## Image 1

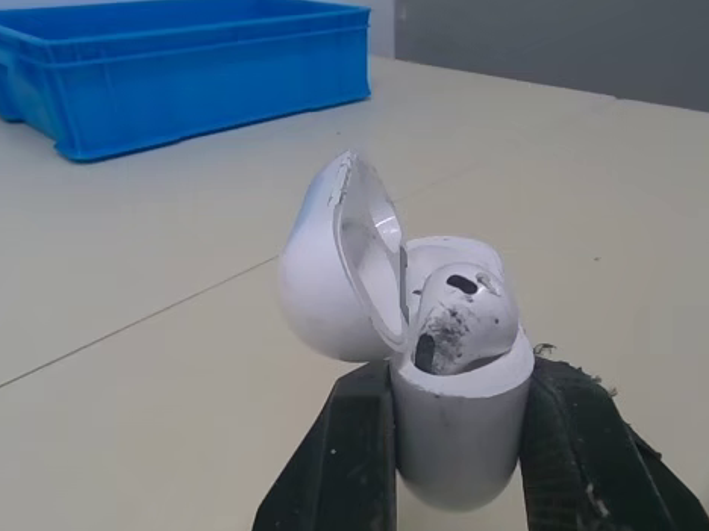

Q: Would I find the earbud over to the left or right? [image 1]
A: right
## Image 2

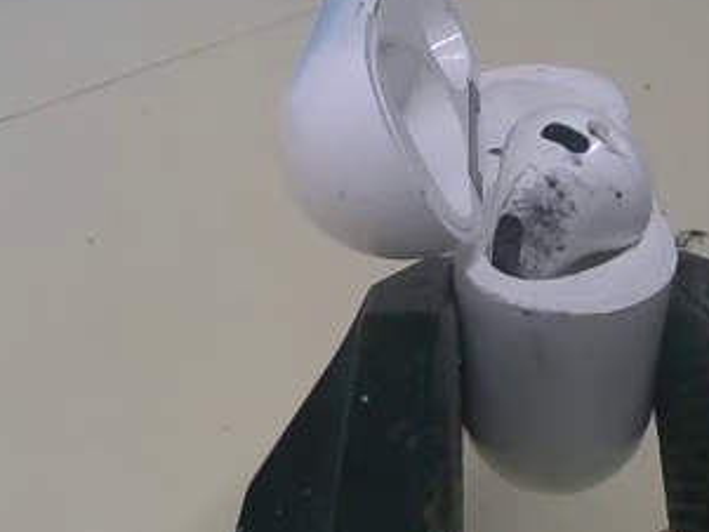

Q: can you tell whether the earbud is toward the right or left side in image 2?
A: right
